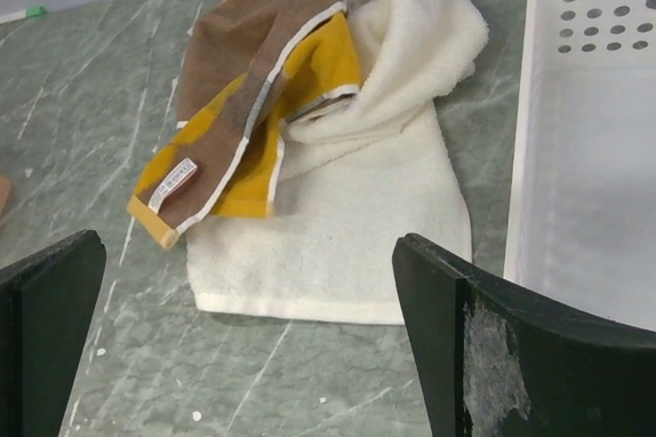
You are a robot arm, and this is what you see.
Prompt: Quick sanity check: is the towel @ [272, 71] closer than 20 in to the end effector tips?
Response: Yes.

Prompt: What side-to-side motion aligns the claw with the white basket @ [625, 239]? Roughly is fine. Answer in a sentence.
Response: The left-right offset of the white basket @ [625, 239] with respect to the end effector is 23 cm to the right.

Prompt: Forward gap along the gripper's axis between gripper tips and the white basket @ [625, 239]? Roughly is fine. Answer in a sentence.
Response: Along where the gripper points, the separation between its tips and the white basket @ [625, 239] is 9 cm.

